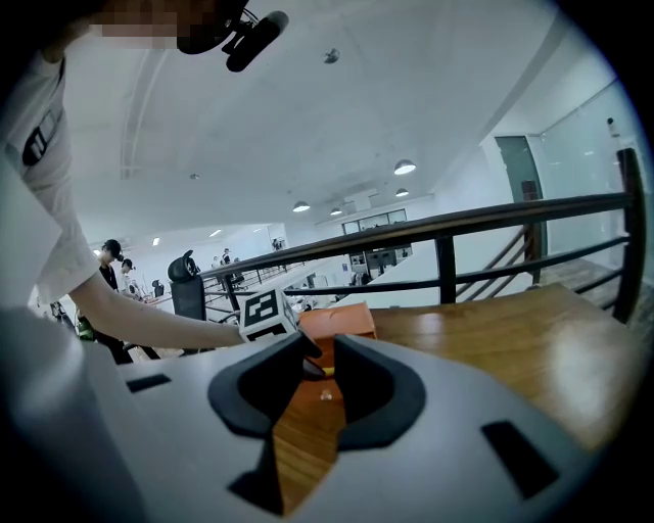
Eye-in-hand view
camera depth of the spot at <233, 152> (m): 2.5
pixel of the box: <336, 319>
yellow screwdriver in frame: N
